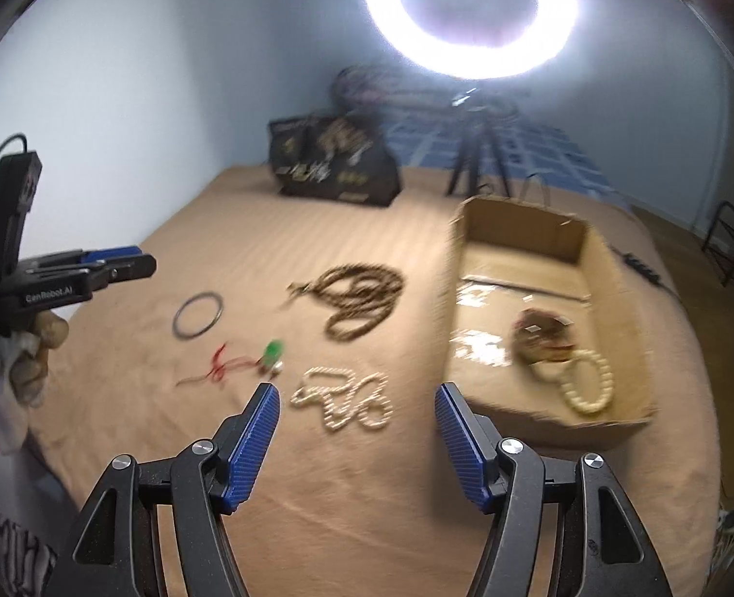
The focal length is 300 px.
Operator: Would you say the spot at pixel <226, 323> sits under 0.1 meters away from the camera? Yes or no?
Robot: no
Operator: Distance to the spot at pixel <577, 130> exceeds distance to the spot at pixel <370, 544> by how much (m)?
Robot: It's 0.957 meters deeper.
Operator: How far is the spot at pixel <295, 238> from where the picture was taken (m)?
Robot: Somewhere near 0.412 meters.
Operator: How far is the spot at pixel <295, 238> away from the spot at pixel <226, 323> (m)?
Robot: roughly 0.167 meters
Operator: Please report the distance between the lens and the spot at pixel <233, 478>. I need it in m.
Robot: That's 0.064 meters.
